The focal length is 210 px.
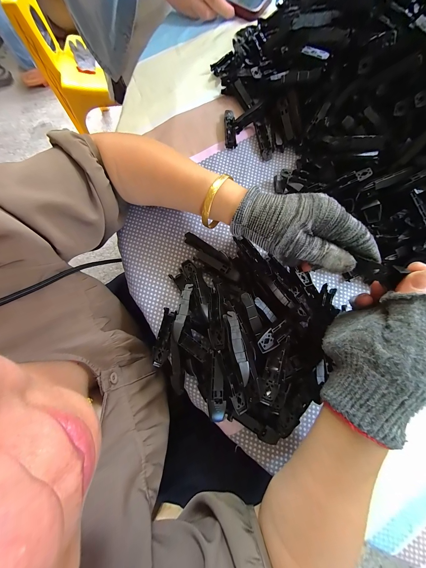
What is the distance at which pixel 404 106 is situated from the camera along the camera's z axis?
0.248m

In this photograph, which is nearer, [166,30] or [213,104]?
[213,104]

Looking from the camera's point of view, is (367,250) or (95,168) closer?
(367,250)

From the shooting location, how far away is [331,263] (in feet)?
0.609

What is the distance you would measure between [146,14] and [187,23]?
28.8 cm

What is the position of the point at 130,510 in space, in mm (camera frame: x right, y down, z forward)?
(-69, 190, 177)

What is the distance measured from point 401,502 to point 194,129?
542 mm

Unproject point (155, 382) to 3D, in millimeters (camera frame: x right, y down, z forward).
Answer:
(-82, 139, 297)

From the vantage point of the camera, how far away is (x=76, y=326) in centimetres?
22.7

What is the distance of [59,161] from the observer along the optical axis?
0.707ft

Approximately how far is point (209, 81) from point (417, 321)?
1.424 ft

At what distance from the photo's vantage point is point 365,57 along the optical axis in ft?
0.852

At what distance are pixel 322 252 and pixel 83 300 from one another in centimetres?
25.3

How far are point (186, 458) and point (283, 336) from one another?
0.267 metres

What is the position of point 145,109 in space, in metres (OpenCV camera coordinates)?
(-0.106, -0.274, 0.331)

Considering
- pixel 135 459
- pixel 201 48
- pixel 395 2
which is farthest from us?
pixel 201 48

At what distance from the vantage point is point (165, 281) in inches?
10.94

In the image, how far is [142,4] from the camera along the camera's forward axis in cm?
52.2

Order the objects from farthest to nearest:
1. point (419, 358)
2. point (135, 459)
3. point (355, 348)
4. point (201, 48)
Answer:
point (201, 48), point (135, 459), point (355, 348), point (419, 358)

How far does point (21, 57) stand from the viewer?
147.3 cm

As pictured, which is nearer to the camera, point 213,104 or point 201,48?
point 213,104

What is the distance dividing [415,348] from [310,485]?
0.460 feet

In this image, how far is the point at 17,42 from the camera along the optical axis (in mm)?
1414
